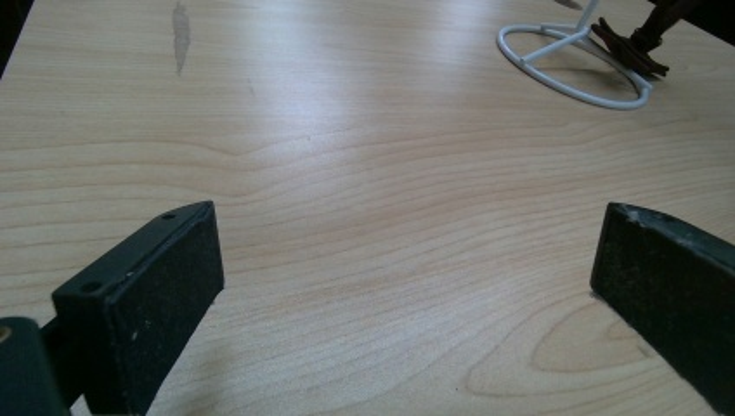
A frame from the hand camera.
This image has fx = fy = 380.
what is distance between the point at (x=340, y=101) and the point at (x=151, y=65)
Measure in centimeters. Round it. 10 centimetres
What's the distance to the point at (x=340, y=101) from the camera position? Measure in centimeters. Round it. 21 centimetres
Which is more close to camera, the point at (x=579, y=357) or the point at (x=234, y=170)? the point at (x=579, y=357)
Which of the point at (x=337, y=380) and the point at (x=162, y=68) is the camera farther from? the point at (x=162, y=68)
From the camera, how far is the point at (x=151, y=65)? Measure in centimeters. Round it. 19 centimetres
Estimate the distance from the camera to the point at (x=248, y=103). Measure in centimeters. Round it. 19 centimetres
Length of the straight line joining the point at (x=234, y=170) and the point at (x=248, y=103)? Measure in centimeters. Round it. 5 centimetres
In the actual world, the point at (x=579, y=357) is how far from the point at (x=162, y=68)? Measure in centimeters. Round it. 23 centimetres
